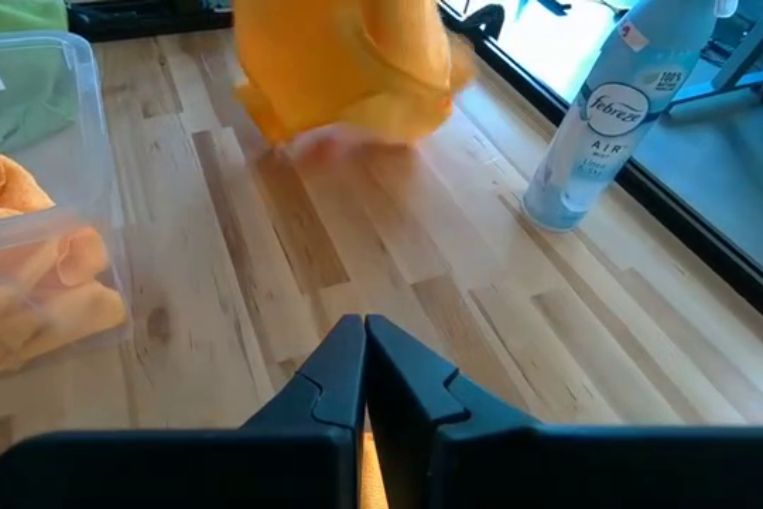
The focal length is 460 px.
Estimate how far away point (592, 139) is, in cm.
35.4
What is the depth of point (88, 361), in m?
0.32
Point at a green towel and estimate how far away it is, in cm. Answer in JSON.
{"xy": [16, 113], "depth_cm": 32.4}
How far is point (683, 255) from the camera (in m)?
0.42
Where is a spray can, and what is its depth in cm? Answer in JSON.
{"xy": [660, 36], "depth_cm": 29.5}
